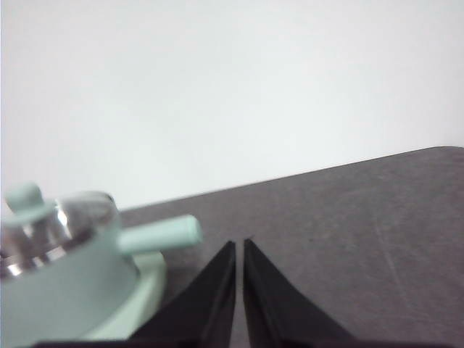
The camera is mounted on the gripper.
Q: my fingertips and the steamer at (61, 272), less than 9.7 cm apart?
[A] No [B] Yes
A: A
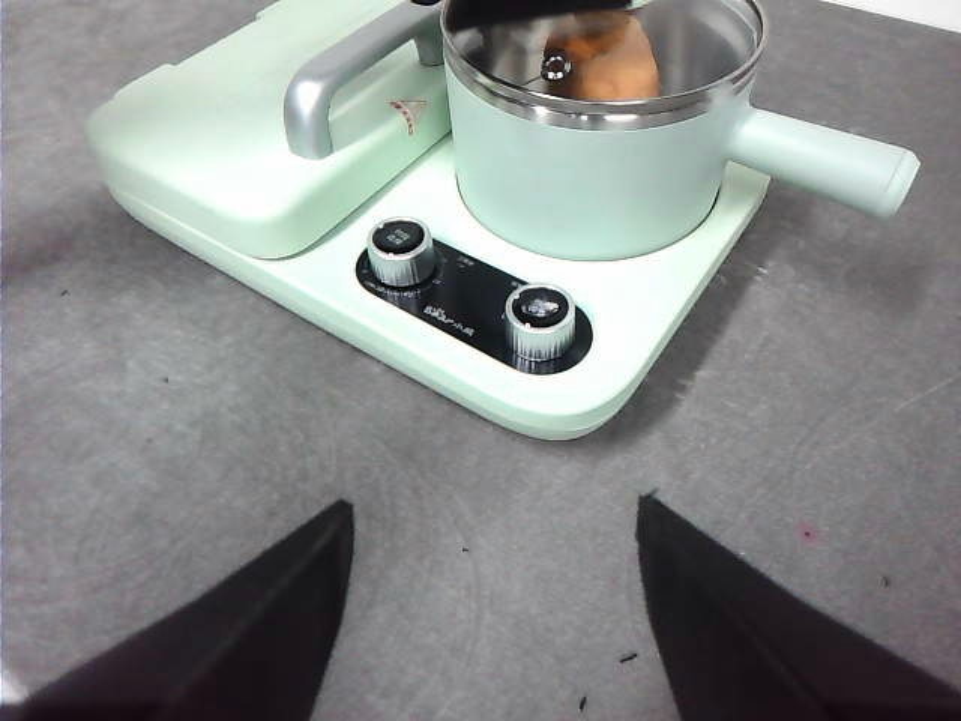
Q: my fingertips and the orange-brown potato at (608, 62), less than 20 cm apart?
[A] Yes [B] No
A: B
